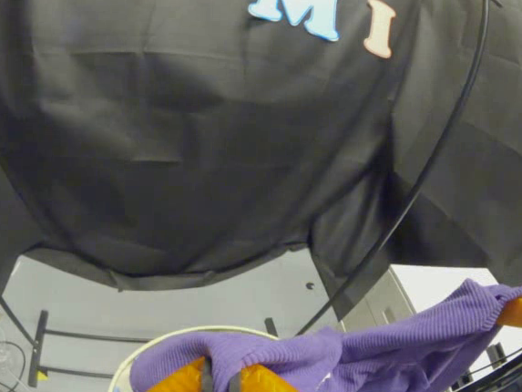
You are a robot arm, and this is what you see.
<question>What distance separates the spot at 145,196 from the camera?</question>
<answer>approximately 83.4 centimeters</answer>
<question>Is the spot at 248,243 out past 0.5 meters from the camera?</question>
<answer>yes</answer>
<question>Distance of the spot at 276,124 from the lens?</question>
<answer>approximately 82.3 centimeters</answer>
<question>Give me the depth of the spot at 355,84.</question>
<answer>approximately 81.9 centimeters</answer>
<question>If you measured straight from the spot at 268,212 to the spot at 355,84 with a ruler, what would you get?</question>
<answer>approximately 57.4 centimeters</answer>
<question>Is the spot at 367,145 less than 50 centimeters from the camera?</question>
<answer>no</answer>
